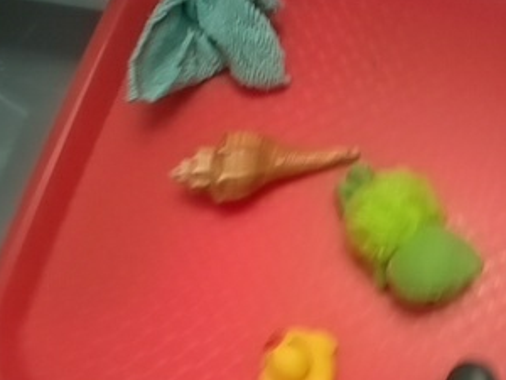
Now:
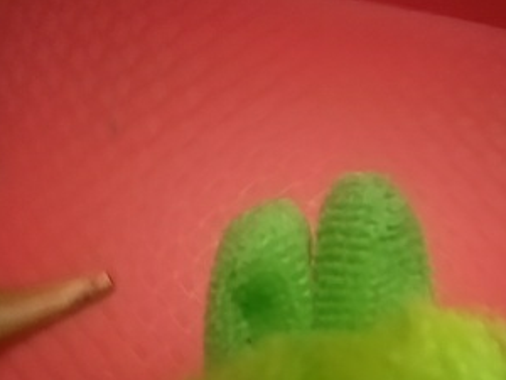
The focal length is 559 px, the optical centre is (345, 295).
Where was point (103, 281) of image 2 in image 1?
[355, 151]
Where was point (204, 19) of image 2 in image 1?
[440, 5]
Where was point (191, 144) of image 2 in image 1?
[421, 78]
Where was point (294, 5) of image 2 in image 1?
[500, 1]
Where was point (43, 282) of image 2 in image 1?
[314, 149]
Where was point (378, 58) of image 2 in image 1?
out of view
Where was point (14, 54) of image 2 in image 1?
[318, 15]
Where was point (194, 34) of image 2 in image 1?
[433, 14]
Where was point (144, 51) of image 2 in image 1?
[399, 21]
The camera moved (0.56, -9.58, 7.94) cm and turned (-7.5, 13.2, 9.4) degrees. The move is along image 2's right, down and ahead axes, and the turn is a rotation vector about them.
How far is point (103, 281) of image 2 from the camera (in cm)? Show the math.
Same point in image 1: (355, 151)
Lens distortion: small
Corrected for the turn = (355, 151) rotated by (7.5, -13.2, -9.4) degrees = (190, 76)
Parallax in y = 76 - 281 = -205 px
Pixels from centre = 76 - 295 = -219 px
Depth = (focal length * move down - pixels from centre * move ahead) / parallax = (559 * (-9.58) - (-219) * 7.94) / (-205) = (-5355.22 - (-1738.86)) / (-205) = -3616.36 / (-205) = 17.6 cm
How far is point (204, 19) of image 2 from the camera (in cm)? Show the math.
Same point in image 1: (440, 5)
Lens distortion: too large to triangulate
Depth by eye ~ 18.9 cm
